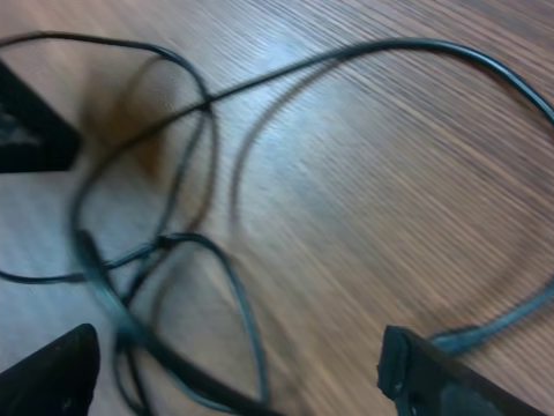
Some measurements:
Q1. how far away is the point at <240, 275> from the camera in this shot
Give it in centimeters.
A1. 16.2 centimeters

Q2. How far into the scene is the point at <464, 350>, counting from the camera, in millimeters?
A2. 133 millimeters

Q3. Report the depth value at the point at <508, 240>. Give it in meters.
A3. 0.137 meters

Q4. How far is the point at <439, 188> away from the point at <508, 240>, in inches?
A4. 1.1 inches

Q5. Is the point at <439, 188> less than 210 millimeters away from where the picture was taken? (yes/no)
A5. Yes

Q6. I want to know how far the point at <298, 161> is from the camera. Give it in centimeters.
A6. 16.5 centimeters

